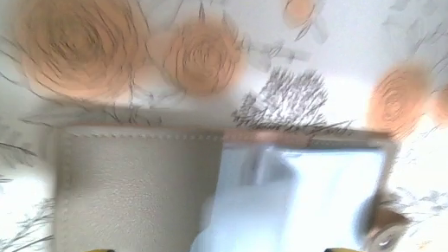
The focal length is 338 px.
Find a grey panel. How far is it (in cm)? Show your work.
Position in the image: (134, 202)
Opposite edges: (55, 233), (192, 241)
Apparent size = sqrt((192 - 55)**2 + (241 - 233)**2) = 137 px
True size ~ 5.4 cm
Depth = focal length * true size / apparent size = 338 * 5.4 / 137 = 13.3 cm
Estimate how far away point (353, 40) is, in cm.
14.4
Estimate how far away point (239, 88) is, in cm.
13.1
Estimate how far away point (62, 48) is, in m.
0.10
